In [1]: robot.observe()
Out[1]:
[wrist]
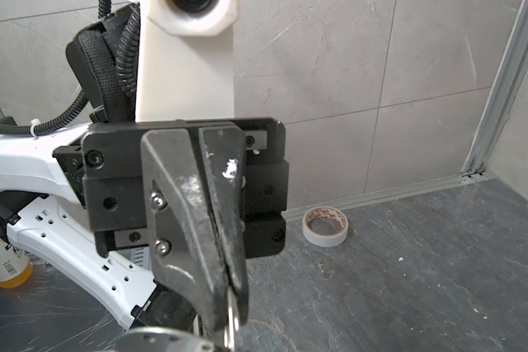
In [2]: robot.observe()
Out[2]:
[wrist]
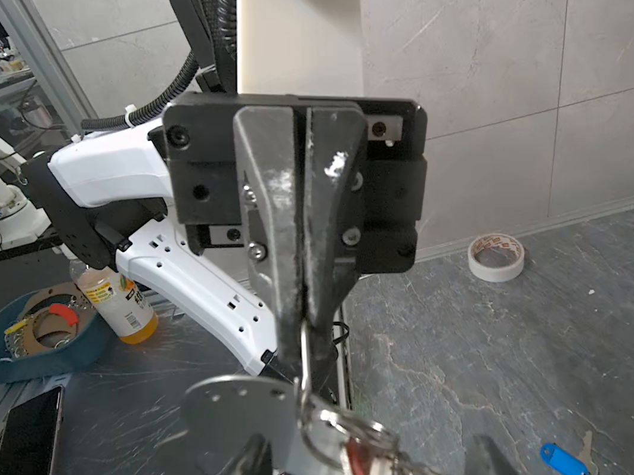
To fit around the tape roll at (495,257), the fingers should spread 0.096 m.
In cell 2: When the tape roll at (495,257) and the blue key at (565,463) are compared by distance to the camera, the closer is the blue key.
